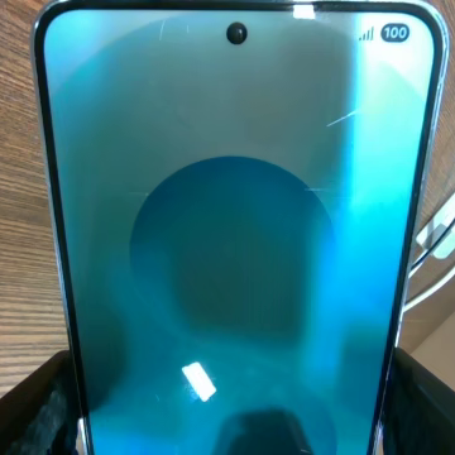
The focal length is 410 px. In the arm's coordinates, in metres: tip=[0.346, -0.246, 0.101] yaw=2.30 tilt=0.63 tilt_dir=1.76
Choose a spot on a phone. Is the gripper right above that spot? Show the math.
Phone: pixel (239, 113)
Where the gripper would land: (227, 373)
Offset right in the picture ≈ 0.013 m
Offset up in the picture ≈ 0.054 m
Picture right, in the arm's axes = (cos(yaw), sin(yaw)) = (cos(2.30), sin(2.30)) = (-0.666, 0.746)
Picture up, in the arm's axes = (-sin(yaw), cos(yaw)) = (-0.746, -0.666)
Move = offset right × picture right + offset up × picture up = 0.013 × (-0.666, 0.746) + 0.054 × (-0.746, -0.666) = (-0.049, -0.026) m
New position = tip + move = (0.346, -0.246) + (-0.049, -0.026) = (0.297, -0.272) m
Distance to move = √((-0.049)² + (-0.026)²) = 0.055 m
Lined up (within 0.02 m)? 0.055 ≥ 0.02, so no
